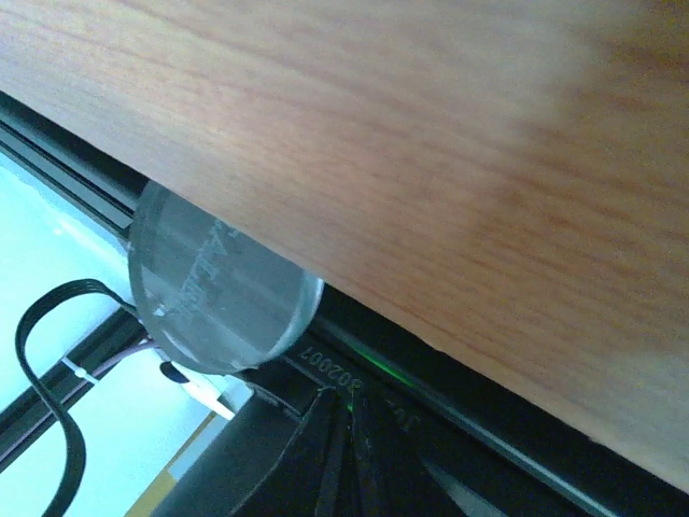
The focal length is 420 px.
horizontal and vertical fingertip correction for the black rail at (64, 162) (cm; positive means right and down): -11.1, -3.5
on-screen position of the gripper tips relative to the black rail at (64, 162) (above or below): below
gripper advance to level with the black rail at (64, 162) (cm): 8.8
